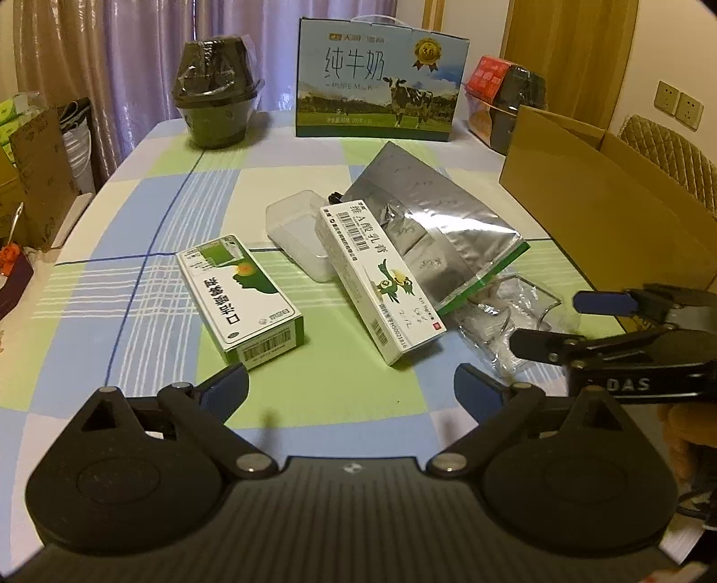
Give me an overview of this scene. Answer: A black gripper reaches over a table with a pastel checked cloth, where two small white-and-green boxes, a silver pouch and some clear plastic packaging lie. Farther back are a printed carton, dark-lidded containers and an open cardboard box, with curtains behind. Another gripper is held in from the right.
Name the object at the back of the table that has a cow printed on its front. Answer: A box of milk.
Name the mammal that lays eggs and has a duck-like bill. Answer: The platypus.
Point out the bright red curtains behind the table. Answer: The curtains there are pale purple, not bright red.
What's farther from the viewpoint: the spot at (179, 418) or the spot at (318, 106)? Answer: The spot at (318, 106)
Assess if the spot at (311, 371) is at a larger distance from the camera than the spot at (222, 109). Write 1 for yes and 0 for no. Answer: 0
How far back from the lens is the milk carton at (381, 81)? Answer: 17.8 inches
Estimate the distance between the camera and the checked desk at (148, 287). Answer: 9.8 inches
